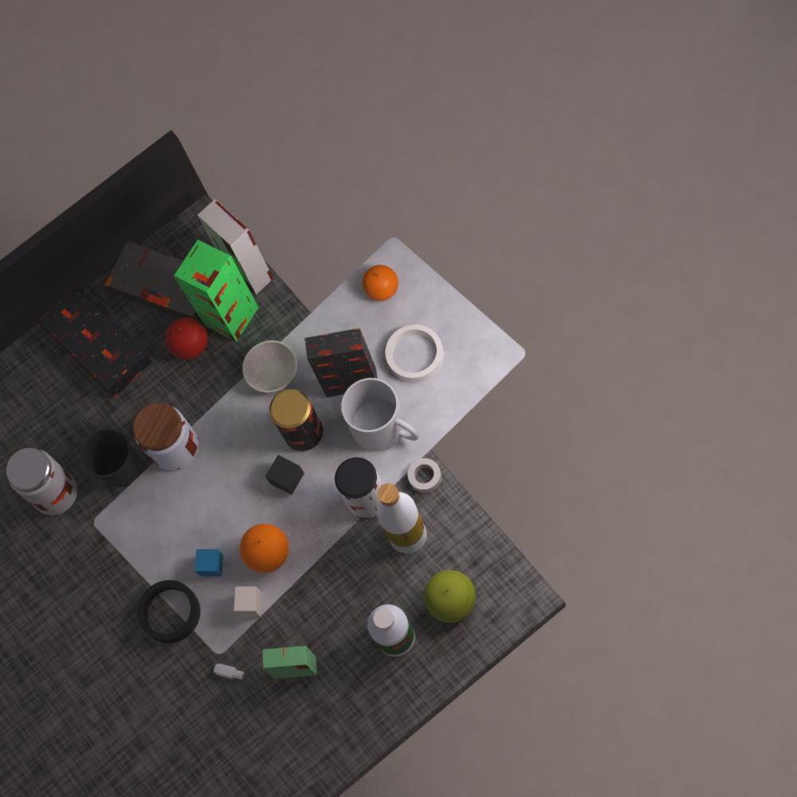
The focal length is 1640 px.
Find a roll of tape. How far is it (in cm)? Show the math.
Position in the image: (406, 333)
Endpoints: (387, 362), (441, 344)
Size in the image = √((441 − 387)² + (362 − 344)²) = 57 px
Physical size ≈ 9.6 cm
Depth = focal length × physical size / size in the image = 1640 × 9.6 / 57 = 276.2 cm
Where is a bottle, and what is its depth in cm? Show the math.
Position in the image: (391, 630)
Endpoints: (374, 640), (408, 620)
Size in the image = √((408 − 374)² + (640 − 620)²) = 39 px
Physical size ≈ 5.9 cm
Depth = focal length × physical size / size in the image = 1640 × 5.9 / 39 = 248.1 cm
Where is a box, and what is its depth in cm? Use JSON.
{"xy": [289, 662], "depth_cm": 246.1}
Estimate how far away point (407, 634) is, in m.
2.467
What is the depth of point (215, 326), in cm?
273.1
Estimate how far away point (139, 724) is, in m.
2.548
